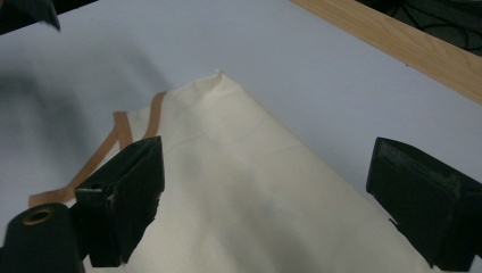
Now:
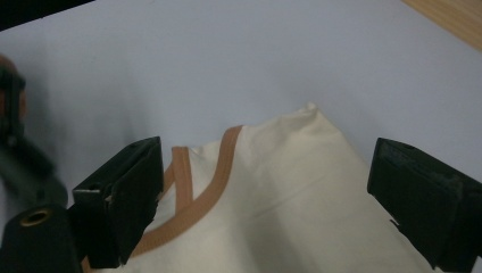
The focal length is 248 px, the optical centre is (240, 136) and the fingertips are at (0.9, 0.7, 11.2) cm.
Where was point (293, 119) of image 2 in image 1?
[204, 81]
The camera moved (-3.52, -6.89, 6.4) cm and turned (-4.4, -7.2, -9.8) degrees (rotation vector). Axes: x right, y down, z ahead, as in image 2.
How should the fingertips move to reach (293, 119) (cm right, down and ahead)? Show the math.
Same point in image 1: (204, 81)
Lens distortion: small
Corrected for the turn = (204, 81) rotated by (4.4, 7.2, 9.8) degrees = (246, 58)
Shift in y = 58 - 119 = -61 px
Pixels from centre = 58 - 136 = -78 px
Depth = (focal length * move down - pixels from centre * move ahead) / shift = (248 * (-6.89) - (-78) * 6.4) / (-61) = (-1708.72 - (-499.2)) / (-61) = -1209.52 / (-61) = 19.8 cm
Right of the camera = (x - centre x) * depth / focal length = (293 - 240) * 19.8 / 248 = 4.2 cm
Down from the camera = (y - centre y) * depth / focal length = (119 - 136) * 19.8 / 248 = -1.4 cm
From the fingertips = (right, down, depth) - fingertips = (4.2, -1.4, 19.8) - (0.9, 0.7, 11.2) = (3.3, -2.1, 8.6) cm
Would the fingertips close on that exact spot? no
